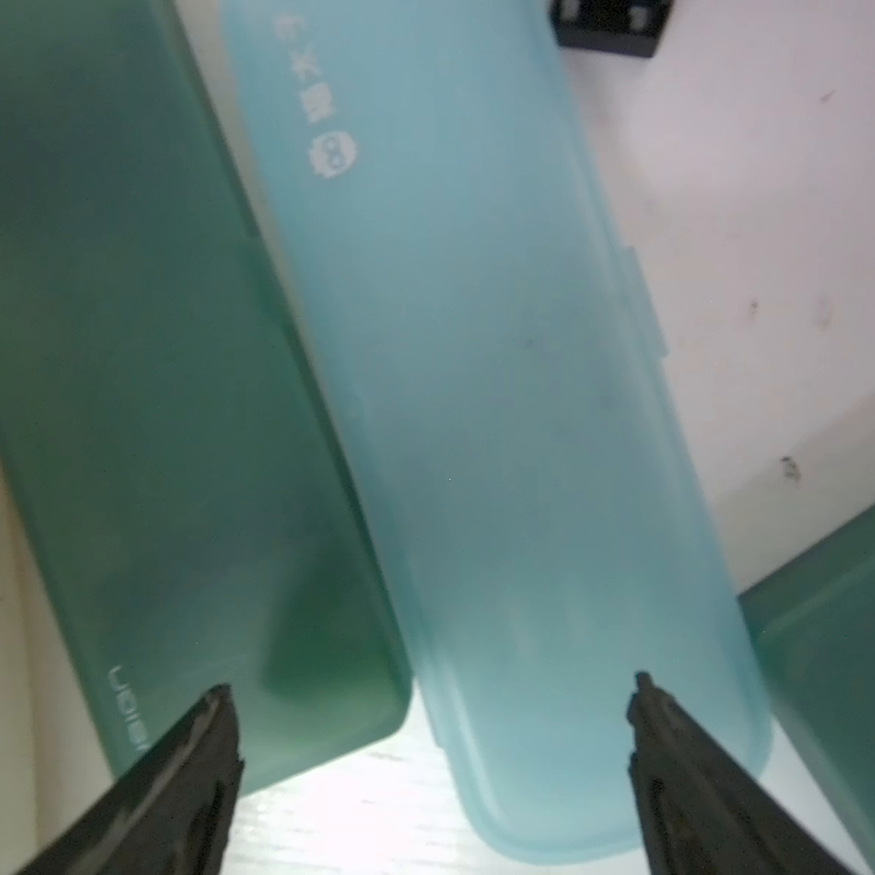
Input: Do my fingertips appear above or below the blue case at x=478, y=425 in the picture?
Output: below
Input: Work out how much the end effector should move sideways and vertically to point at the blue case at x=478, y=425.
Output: 1.2cm right, 3.9cm up
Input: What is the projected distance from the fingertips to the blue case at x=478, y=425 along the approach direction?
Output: 4.0cm
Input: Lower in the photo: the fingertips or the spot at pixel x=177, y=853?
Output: the spot at pixel x=177, y=853
